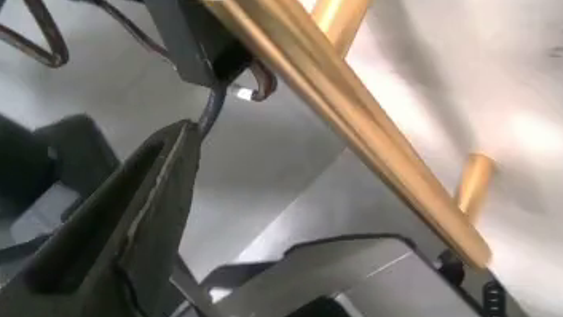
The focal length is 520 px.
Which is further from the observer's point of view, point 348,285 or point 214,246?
point 214,246

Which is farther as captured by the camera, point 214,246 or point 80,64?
point 214,246

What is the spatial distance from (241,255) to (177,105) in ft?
1.13

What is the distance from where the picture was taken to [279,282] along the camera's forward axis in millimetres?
578

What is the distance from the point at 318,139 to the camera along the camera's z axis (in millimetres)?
889

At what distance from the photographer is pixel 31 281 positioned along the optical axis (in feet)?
0.27

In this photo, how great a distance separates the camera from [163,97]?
0.72 m

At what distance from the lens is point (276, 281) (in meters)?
0.58

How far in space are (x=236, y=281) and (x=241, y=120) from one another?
27.7 cm

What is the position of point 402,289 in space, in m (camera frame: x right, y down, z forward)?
(0.130, 0.140, 0.551)

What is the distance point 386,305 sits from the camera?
551mm

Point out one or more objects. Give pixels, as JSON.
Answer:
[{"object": "handle", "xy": [334, 67]}]

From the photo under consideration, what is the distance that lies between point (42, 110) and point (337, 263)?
1.306ft

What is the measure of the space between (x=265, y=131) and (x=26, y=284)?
75.0 centimetres

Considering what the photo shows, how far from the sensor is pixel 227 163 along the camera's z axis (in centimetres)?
83.6

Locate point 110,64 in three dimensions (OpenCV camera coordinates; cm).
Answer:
(-20.1, -11.4, 66.9)

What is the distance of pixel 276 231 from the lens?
96.3 centimetres
